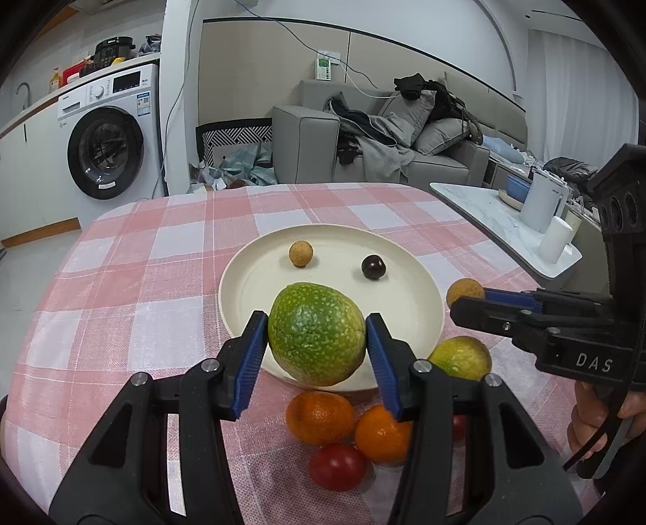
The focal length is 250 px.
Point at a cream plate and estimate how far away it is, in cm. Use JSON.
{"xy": [407, 298], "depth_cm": 23.1}
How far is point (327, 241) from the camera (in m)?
0.286
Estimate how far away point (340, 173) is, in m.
1.104
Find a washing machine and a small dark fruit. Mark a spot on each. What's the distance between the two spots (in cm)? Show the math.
Washing machine: at (128, 144), depth ≈ 82.0 cm
Small dark fruit: at (373, 267), depth ≈ 24.2 cm
Gap in the image plane ≈ 105.2 cm
Depth gap = 82.0 - 24.2 = 57.8 cm
Total distance = √(gap in the image plane² + depth gap²) = √(105.2² + 57.8²) = 120.0 cm
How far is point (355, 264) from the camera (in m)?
0.267
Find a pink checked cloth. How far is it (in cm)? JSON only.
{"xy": [131, 301], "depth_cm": 19.4}
